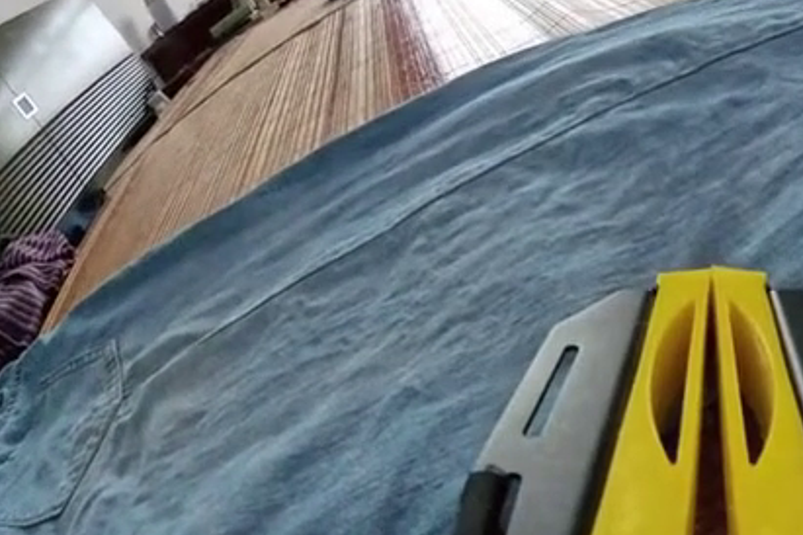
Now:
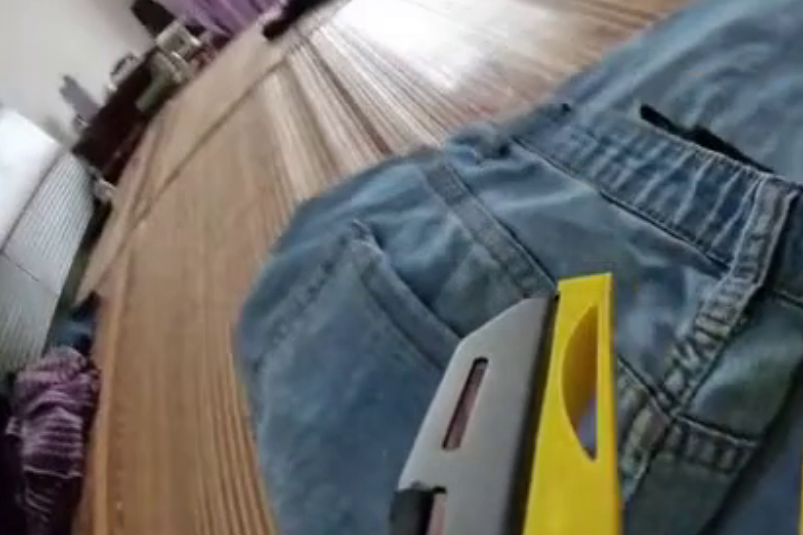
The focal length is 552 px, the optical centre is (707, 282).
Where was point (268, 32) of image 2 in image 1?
out of view
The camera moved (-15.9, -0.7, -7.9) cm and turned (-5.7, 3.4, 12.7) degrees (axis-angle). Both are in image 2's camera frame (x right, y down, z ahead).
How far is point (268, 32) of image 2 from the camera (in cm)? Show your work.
Same point in image 1: out of view, so can't triangulate
Depth ≈ 159.9 cm
